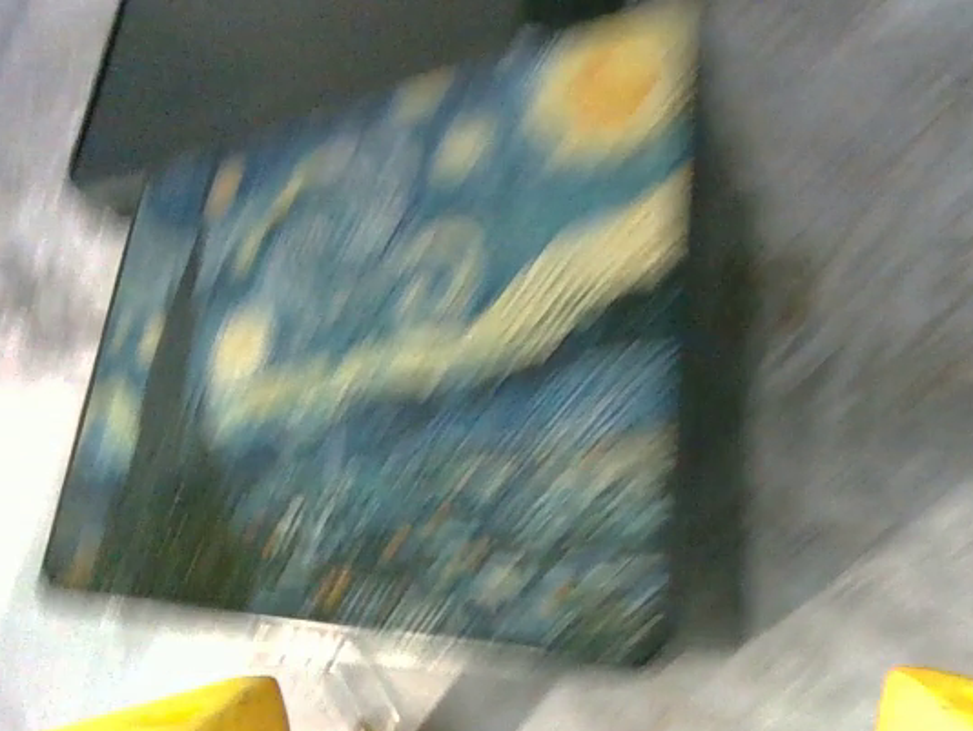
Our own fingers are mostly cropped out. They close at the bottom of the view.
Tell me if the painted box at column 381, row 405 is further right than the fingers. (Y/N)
N
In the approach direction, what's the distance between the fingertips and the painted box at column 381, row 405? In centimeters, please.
12.0 centimeters
